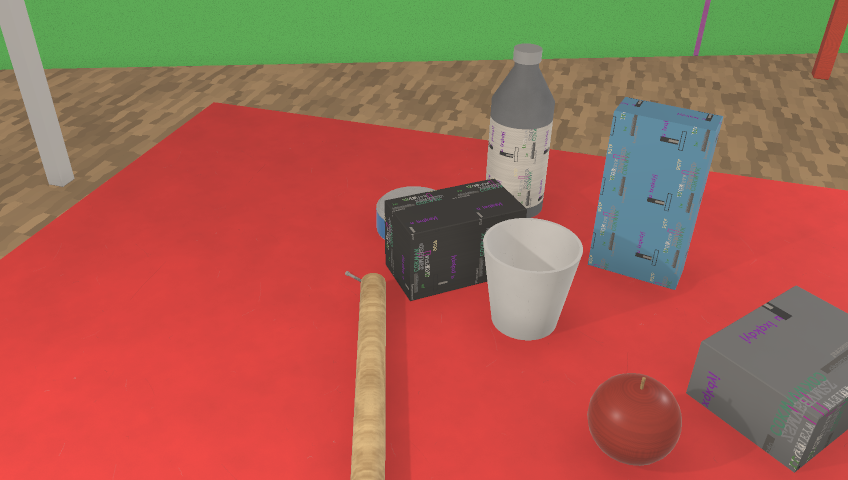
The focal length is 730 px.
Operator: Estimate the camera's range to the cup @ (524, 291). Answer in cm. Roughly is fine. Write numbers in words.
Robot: Sixty-three centimetres.
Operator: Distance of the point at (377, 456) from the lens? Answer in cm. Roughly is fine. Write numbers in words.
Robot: Fifty-three centimetres.
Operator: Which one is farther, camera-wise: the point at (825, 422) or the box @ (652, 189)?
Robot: The box @ (652, 189).
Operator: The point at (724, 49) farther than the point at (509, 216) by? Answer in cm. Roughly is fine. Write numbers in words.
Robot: Three hundred seventeen centimetres.
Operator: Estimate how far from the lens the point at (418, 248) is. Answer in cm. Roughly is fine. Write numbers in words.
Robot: Sixty-nine centimetres.
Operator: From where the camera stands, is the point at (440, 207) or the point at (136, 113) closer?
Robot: The point at (440, 207).
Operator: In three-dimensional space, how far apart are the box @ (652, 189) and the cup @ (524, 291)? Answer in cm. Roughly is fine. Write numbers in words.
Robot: Seventeen centimetres.
